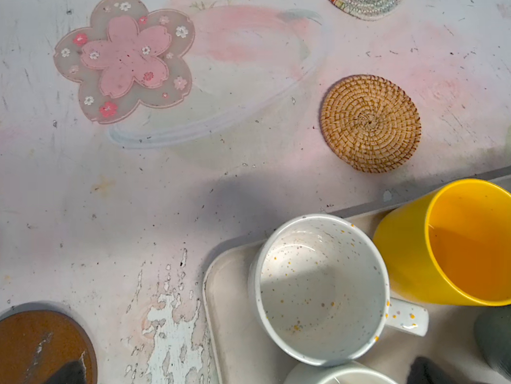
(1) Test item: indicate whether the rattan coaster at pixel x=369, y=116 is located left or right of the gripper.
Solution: right
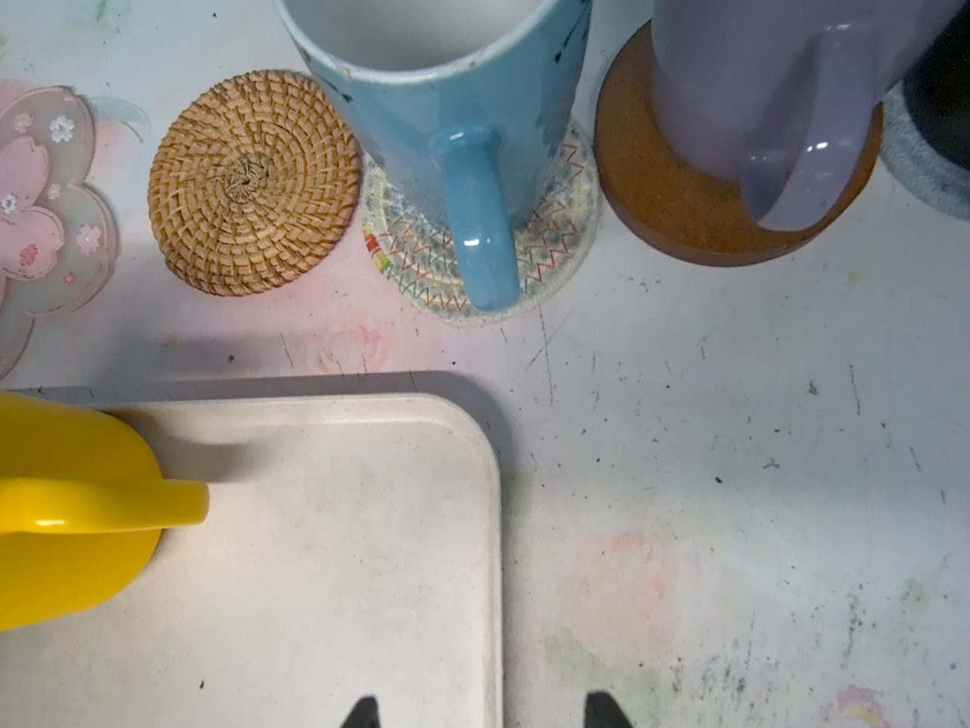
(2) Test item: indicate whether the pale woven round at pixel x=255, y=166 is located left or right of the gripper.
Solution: left
